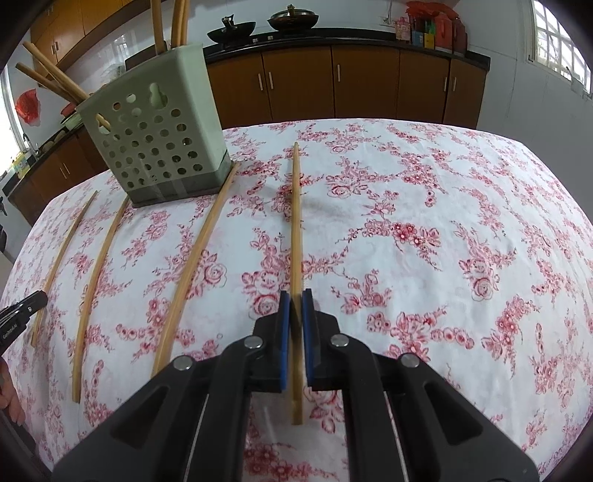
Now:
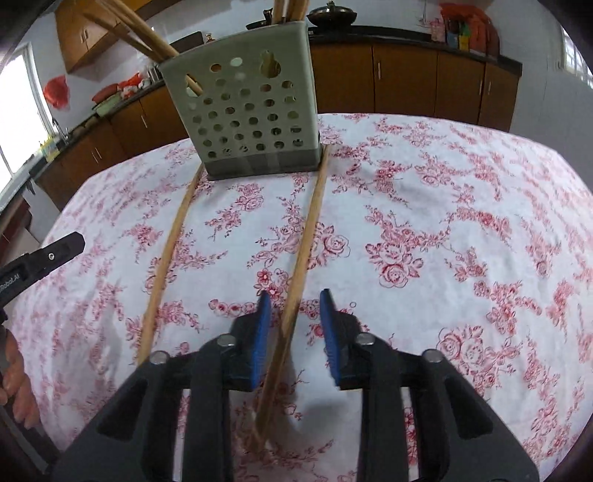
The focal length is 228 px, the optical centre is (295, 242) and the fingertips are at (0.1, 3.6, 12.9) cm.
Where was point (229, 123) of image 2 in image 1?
[137, 155]
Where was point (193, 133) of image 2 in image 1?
[112, 166]
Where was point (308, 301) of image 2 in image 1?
[183, 330]
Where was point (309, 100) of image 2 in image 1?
[199, 125]
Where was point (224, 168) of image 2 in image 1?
[142, 196]
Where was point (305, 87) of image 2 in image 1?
[192, 113]
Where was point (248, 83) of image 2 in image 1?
[144, 116]
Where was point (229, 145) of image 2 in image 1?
[141, 175]
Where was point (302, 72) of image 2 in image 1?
[187, 99]
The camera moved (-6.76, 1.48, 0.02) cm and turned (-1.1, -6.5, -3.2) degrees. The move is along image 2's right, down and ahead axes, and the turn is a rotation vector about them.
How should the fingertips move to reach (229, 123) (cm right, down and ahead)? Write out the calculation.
Match in image 1: (137, 155)
Lens distortion: too large to triangulate
Estimated depth ≈ 18.4 cm
Right of the camera ≈ -6.1 cm
Down from the camera ≈ -11.0 cm
From the fingertips = (right, down, depth) - fingertips = (-6.1, -11.0, 18.4) - (0.1, 3.6, 12.9) = (-6.2, -14.6, 5.5) cm
Between the fingers? no
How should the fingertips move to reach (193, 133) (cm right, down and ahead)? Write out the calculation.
Match in image 1: (112, 166)
Lens distortion: too large to triangulate
Estimated depth ≈ 19.3 cm
Right of the camera ≈ -10.2 cm
Down from the camera ≈ -10.9 cm
From the fingertips = (right, down, depth) - fingertips = (-10.2, -10.9, 19.3) - (0.1, 3.6, 12.9) = (-10.3, -14.5, 6.4) cm
Between the fingers? no
